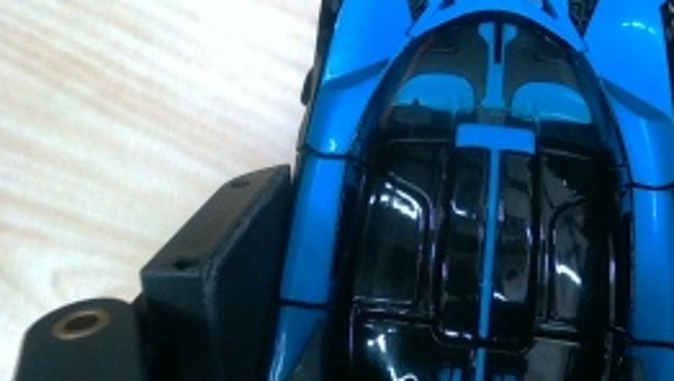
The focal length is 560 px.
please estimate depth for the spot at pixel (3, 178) The estimated depth of the spot at pixel (3, 178) from the camera is 17.6 centimeters.
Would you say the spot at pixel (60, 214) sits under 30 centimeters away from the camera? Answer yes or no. yes
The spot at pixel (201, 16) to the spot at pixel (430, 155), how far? Going straight from the spot at pixel (201, 16) to the spot at pixel (430, 155) covers 12.8 centimeters.
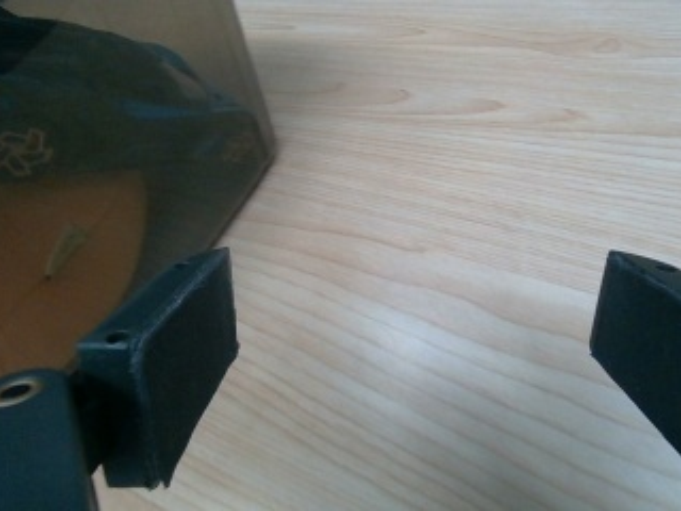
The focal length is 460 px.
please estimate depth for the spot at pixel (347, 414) The estimated depth of the spot at pixel (347, 414) from the camera is 14.8 centimeters.
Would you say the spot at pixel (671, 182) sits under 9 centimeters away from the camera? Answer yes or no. no
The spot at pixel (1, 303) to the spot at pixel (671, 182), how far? Going straight from the spot at pixel (1, 303) to the spot at pixel (671, 182) covers 23.6 centimeters.
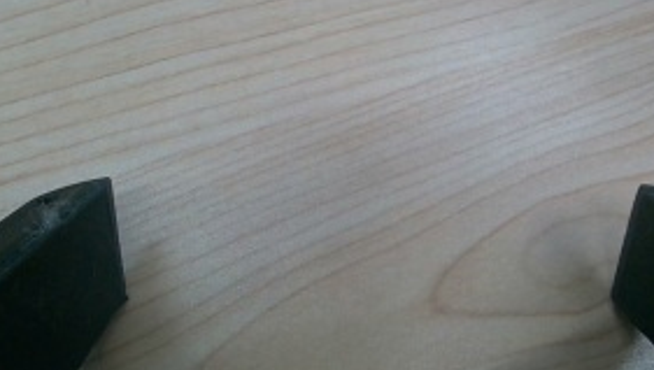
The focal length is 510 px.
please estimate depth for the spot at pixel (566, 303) The estimated depth of the spot at pixel (566, 303) from the camera is 9.5 centimeters.
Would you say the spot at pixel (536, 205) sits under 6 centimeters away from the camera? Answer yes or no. no
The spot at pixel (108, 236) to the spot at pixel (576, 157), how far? Going straight from the spot at pixel (108, 236) to the spot at pixel (576, 157) covers 9.3 centimeters.
